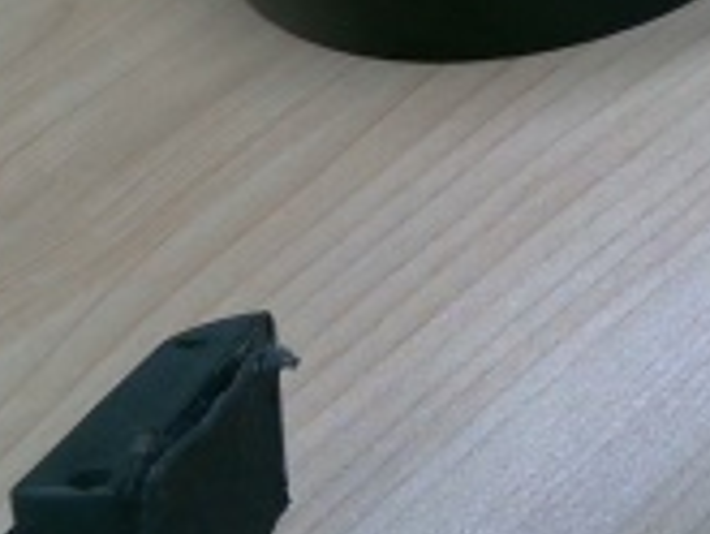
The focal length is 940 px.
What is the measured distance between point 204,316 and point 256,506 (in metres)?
0.082

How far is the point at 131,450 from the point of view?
7.5 centimetres

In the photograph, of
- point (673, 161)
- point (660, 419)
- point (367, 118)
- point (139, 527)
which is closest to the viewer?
point (139, 527)

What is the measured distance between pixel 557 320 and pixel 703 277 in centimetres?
2.5

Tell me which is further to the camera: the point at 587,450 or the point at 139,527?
the point at 587,450

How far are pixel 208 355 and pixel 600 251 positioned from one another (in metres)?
0.086

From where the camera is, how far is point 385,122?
19.1cm

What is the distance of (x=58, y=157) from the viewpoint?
21.1cm

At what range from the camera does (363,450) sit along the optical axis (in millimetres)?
145

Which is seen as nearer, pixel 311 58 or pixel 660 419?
pixel 660 419

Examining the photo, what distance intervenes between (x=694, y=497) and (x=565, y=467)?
1.9 centimetres

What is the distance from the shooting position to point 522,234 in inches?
6.42

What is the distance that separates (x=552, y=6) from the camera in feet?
0.604

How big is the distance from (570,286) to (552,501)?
3.9 cm

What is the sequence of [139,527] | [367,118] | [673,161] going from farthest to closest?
1. [367,118]
2. [673,161]
3. [139,527]

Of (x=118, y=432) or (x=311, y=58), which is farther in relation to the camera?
(x=311, y=58)

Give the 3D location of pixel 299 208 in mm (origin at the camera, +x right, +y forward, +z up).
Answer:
(-10, 182, 11)

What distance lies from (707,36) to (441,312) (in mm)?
82

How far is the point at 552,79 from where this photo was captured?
18.6 centimetres

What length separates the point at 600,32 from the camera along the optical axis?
189 millimetres

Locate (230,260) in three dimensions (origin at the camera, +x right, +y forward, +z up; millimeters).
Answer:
(-22, 178, 1)

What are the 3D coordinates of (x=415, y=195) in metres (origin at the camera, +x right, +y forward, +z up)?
(0.012, 0.176, 0.013)

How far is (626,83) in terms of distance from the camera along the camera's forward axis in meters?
0.180
